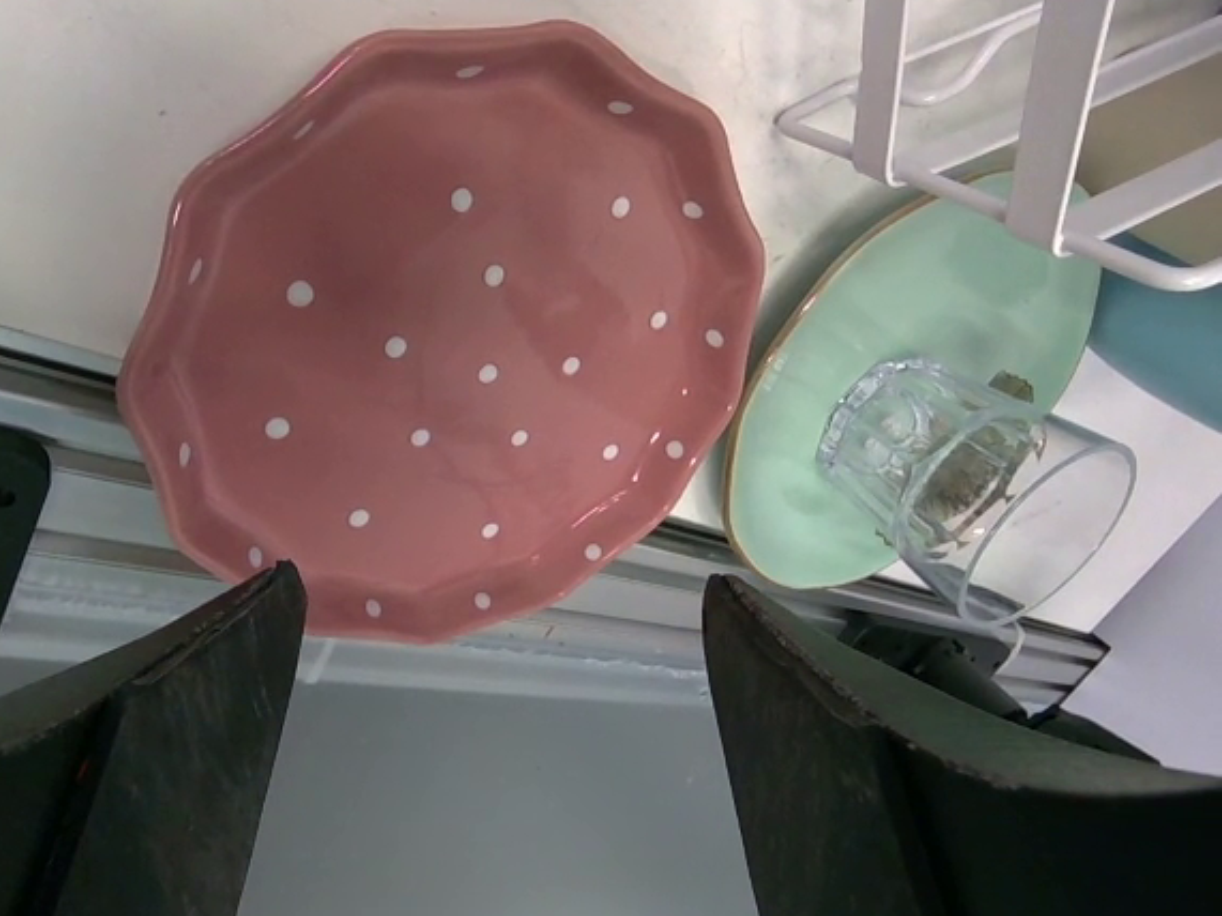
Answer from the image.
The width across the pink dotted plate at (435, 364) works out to 19 cm.
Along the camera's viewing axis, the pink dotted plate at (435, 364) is 25 cm out.
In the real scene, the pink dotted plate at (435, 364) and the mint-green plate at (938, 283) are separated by 21 cm, point to point.
